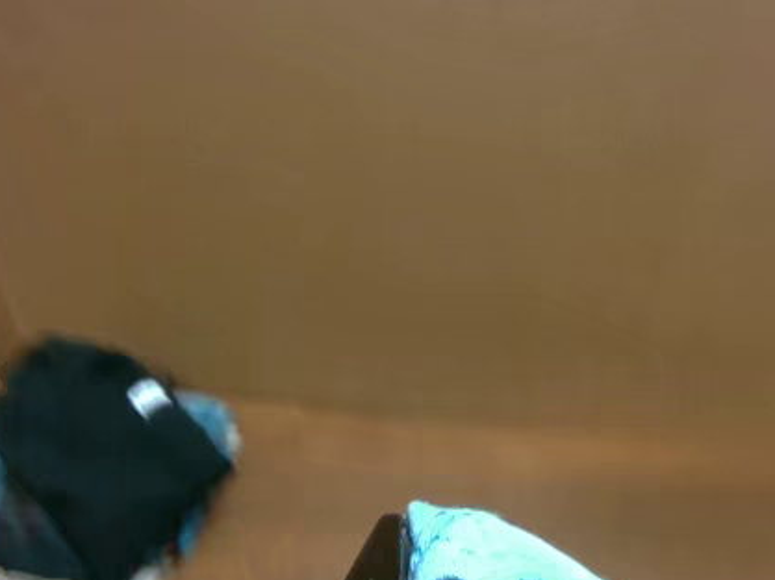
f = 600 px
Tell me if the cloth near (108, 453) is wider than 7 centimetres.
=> yes
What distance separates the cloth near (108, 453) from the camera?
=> ~60.8 centimetres
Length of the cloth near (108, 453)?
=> ~25.0 centimetres
